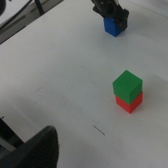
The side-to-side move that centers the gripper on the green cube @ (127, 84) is 32 millimetres to the right.
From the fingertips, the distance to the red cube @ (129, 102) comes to 381 millimetres.
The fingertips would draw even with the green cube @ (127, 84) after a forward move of 346 millimetres.
